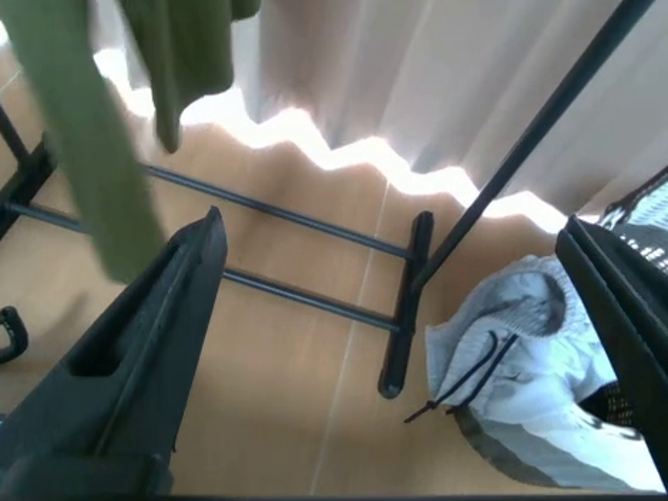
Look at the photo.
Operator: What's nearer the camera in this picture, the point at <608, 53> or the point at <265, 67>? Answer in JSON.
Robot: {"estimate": "point at <608, 53>"}
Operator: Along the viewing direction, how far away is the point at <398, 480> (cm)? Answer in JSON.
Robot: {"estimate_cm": 71.8}
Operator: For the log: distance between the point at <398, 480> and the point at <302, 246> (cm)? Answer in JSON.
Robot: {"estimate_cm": 41.4}
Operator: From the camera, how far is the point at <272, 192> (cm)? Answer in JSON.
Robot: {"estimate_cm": 86.2}
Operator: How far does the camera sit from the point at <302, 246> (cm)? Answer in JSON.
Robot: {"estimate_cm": 82.6}
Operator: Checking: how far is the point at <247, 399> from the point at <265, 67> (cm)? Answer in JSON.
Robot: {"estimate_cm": 55.1}
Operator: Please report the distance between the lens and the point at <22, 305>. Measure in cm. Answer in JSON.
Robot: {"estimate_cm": 70.8}
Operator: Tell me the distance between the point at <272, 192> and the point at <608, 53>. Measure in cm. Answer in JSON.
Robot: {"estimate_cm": 59.0}
